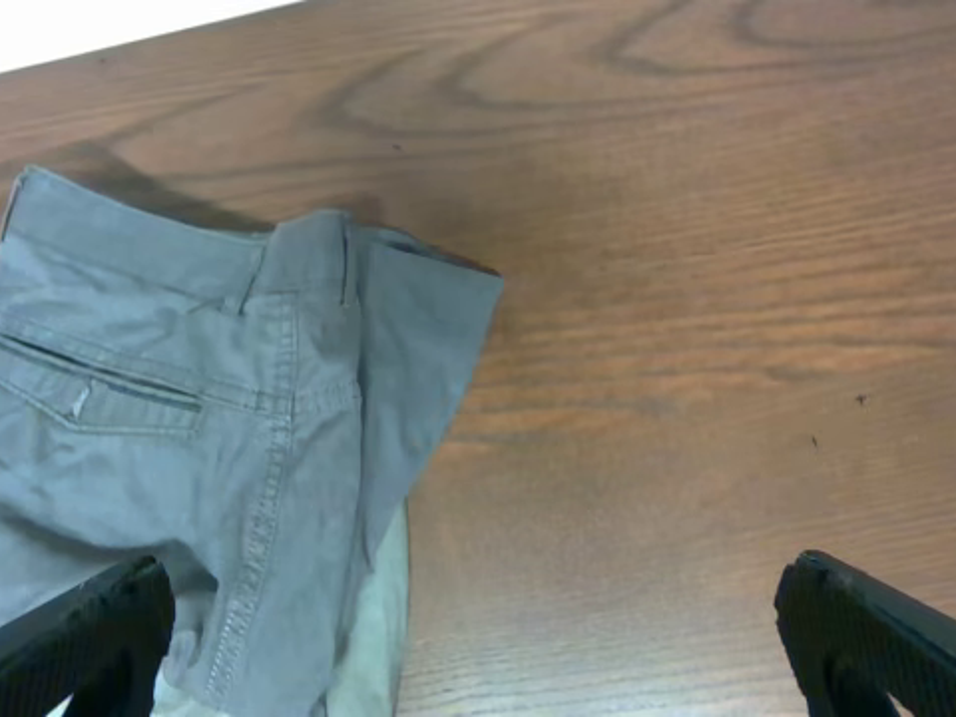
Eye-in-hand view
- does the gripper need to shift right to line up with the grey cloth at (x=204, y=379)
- No.
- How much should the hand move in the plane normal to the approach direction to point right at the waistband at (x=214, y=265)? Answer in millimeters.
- The gripper should go 146 millimeters left and 39 millimeters down.
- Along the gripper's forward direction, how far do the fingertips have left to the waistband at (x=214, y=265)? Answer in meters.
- Roughly 0.274 meters.
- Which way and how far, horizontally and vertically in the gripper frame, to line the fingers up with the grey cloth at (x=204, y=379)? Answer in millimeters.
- Move 137 millimeters left and 80 millimeters down.
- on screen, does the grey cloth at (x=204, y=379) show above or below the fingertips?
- The grey cloth at (x=204, y=379) appears above the fingertips in the 2D image.
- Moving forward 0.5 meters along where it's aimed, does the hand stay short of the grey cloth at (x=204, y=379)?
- No.
